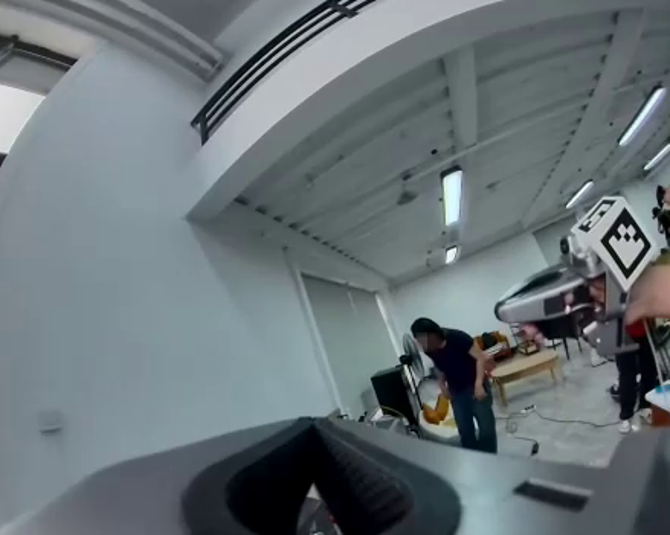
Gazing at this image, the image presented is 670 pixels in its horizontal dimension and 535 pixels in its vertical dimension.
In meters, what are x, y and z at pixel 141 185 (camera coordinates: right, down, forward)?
(-1.176, -0.561, 1.136)

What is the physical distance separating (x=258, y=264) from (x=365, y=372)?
7.453 ft

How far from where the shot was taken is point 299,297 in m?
2.168

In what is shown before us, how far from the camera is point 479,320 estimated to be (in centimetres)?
488.7

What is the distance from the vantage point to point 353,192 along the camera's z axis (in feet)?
7.275

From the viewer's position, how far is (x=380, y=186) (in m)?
2.272

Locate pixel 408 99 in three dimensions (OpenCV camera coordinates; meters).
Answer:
(0.508, -1.155, 1.416)

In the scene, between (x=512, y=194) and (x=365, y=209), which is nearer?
(x=365, y=209)

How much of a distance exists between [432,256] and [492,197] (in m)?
2.057

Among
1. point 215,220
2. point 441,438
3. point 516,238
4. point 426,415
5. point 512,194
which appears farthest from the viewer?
point 516,238

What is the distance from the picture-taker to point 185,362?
94.3cm

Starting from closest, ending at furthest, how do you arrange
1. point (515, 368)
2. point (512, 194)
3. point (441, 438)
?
point (441, 438) < point (515, 368) < point (512, 194)

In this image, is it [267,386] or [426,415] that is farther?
[426,415]

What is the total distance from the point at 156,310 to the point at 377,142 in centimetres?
186.4

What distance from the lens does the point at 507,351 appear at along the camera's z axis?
437.2 cm

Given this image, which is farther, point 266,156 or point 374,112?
point 374,112

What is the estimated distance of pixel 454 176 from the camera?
184.4 cm

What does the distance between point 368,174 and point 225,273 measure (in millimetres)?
1480

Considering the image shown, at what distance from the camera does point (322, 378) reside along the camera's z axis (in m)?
1.900

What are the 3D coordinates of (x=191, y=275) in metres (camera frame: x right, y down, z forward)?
(-0.851, 0.025, 1.223)

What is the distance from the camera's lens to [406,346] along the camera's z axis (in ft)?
11.052

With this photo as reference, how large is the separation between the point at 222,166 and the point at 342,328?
2463 millimetres

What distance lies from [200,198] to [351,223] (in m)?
1.777
